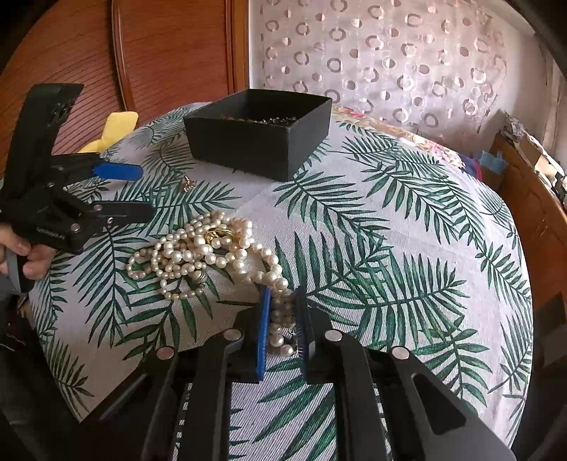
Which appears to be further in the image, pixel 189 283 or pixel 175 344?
pixel 189 283

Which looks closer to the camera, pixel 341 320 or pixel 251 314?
pixel 251 314

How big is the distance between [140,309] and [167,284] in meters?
0.027

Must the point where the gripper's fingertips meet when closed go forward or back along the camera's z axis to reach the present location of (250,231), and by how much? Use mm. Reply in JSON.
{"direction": "forward", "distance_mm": 22}

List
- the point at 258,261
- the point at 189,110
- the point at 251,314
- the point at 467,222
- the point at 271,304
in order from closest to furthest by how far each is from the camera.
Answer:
the point at 251,314 → the point at 271,304 → the point at 258,261 → the point at 467,222 → the point at 189,110

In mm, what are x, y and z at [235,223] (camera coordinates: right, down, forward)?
(-34, -11, 155)

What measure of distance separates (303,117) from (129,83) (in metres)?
0.914

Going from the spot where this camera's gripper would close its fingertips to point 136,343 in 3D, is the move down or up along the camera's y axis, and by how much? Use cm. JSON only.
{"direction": "down", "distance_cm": 3.0}

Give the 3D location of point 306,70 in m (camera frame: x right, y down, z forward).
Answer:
(0.219, -1.574, 1.585)

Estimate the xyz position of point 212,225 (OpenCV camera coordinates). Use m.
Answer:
(-0.050, -0.010, 0.150)

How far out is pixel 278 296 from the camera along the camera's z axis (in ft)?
0.397

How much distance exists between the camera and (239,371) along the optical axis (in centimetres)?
6.6

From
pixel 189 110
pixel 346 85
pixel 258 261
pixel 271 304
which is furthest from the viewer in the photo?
pixel 346 85

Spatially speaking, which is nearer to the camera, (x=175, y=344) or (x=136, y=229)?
(x=175, y=344)

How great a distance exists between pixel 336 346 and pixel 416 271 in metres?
0.105

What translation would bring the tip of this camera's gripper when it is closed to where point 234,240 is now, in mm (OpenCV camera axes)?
(-34, -35, 18)

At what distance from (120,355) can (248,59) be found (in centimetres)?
250.2

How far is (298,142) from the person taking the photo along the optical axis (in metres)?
0.182

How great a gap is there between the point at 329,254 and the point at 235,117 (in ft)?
0.755

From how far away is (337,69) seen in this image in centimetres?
145.7

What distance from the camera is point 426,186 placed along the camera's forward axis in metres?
0.205

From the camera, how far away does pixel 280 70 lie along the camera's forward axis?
167.7 cm

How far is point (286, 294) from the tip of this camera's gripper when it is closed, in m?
0.009

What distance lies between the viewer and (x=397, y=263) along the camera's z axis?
0.472 feet

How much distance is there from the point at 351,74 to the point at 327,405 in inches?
83.50

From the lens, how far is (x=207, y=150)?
211 mm

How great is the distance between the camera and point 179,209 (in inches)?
7.03
